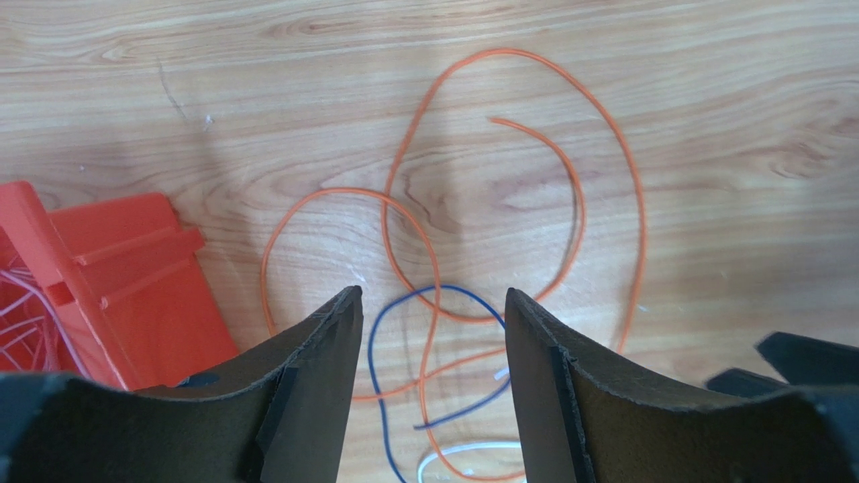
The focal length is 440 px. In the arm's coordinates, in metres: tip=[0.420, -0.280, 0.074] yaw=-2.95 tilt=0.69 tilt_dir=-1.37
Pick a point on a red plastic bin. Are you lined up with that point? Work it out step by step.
Red plastic bin: pixel (105, 252)
Spot straight below the gripper: (435, 262)
Gap right in the picture: about -0.114 m
Gap up in the picture: about 0.014 m
Picture right, in the arm's axes = (cos(yaw), sin(yaw)) = (cos(-2.95), sin(-2.95)) = (-0.982, -0.190)
Picture up, in the arm's axes = (-sin(yaw), cos(yaw)) = (0.190, -0.982)
Move = gap right * picture right + gap up * picture up = -0.114 * (-0.982, -0.190) + 0.014 * (0.190, -0.982) = (0.115, 0.008) m
Goal = tip + move = (0.420, -0.280) + (0.115, 0.008) = (0.535, -0.272) m
Distance to move = sqrt(0.115^2 + 0.008^2) = 0.115 m
Lined up (within 0.02 m)? 0.115 >= 0.02, so no
